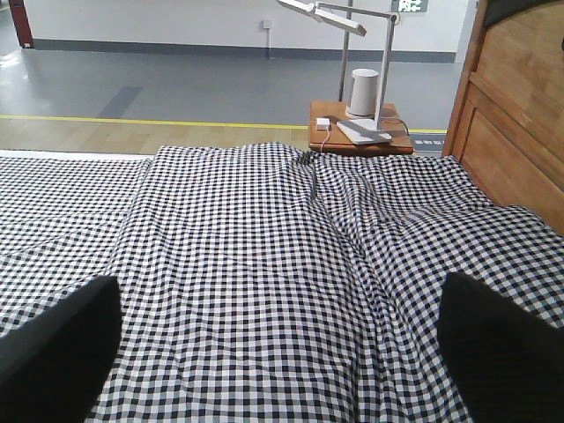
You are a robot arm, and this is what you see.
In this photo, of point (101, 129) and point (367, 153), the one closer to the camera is point (367, 153).
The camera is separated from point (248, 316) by 801 millimeters.
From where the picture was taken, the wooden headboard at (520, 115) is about 1098 millimeters away.
